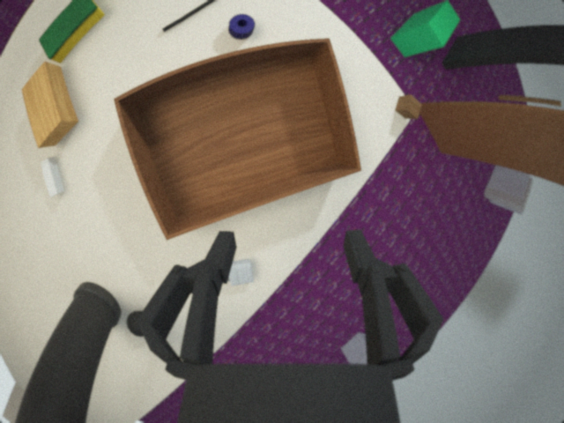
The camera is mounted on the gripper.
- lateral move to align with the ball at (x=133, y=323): left by 22.1 centimeters
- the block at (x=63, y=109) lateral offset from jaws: left by 26.0 centimeters
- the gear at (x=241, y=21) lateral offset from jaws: left by 5.5 centimeters
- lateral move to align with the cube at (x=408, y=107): right by 17.0 centimeters
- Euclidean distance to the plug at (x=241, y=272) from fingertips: 17.2 centimeters
